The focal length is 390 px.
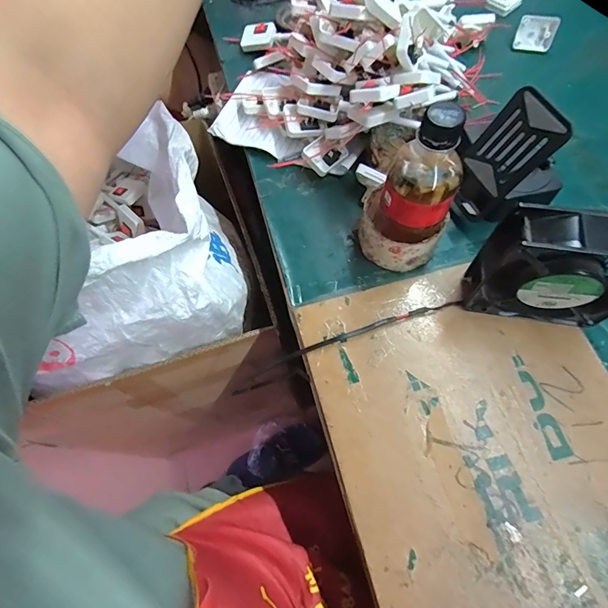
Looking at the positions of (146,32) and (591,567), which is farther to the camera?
(591,567)

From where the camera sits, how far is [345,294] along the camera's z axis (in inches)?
15.71

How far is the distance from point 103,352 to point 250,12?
21.80 inches

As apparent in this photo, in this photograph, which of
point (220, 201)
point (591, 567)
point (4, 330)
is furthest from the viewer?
point (220, 201)

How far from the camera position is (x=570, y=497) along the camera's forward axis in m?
0.315

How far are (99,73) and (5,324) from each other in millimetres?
148

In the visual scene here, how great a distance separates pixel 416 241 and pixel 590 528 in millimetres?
271

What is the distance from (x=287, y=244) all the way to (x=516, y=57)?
1.429 feet

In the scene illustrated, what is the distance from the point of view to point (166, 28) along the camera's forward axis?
10.14 inches

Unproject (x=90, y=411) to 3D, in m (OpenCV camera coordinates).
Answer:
(-0.279, 0.140, 0.502)

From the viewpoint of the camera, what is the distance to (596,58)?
0.517 meters

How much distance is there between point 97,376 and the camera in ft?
1.488

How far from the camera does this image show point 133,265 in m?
0.304

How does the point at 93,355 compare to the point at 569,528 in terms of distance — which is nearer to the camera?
the point at 569,528

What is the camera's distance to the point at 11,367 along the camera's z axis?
19.1 cm

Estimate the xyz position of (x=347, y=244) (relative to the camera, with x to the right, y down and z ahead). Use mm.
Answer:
(48, -66, 426)

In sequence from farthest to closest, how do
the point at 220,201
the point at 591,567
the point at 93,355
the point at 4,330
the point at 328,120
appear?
the point at 220,201 > the point at 328,120 > the point at 93,355 > the point at 591,567 > the point at 4,330

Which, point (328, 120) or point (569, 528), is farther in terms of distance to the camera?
point (328, 120)

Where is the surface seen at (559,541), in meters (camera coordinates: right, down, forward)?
(0.199, 0.185, 0.303)

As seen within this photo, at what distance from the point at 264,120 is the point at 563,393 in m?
0.442

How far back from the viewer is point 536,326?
0.373 m

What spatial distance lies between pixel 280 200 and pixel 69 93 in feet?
0.851

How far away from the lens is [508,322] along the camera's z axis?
37.7 cm
